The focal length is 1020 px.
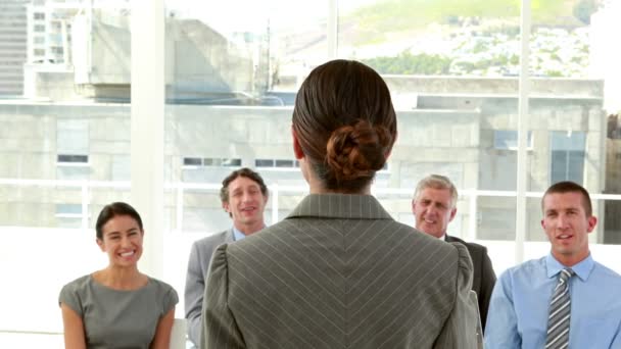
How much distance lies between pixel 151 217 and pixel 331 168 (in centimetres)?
602

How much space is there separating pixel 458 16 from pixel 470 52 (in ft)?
0.90

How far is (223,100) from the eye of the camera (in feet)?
24.8

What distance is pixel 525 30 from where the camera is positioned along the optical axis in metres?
7.25

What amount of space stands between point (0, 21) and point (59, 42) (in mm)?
489

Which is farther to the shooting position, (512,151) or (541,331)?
(512,151)

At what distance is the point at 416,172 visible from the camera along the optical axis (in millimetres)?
7516

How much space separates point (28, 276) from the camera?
312 inches

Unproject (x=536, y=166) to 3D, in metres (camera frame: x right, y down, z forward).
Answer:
(1.65, -0.06, 7.44)

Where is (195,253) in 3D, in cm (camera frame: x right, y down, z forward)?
(-48, 33, 425)

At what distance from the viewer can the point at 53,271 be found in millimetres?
7875

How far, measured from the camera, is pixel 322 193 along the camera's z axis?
1.22 metres

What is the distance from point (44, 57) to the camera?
7.83 m

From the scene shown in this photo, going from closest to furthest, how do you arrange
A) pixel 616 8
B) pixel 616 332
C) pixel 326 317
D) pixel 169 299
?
pixel 326 317 < pixel 616 332 < pixel 169 299 < pixel 616 8

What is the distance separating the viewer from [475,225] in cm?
753

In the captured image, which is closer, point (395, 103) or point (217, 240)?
point (217, 240)

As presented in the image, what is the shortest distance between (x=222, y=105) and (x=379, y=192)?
52.3 inches

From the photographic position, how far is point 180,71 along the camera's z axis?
751cm

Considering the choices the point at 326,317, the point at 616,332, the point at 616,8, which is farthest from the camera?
the point at 616,8

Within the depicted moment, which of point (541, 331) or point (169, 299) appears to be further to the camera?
point (169, 299)

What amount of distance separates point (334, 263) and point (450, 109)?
635 cm

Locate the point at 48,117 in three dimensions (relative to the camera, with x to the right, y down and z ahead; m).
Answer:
(-2.01, -0.44, 7.86)

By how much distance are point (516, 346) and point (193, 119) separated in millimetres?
4413
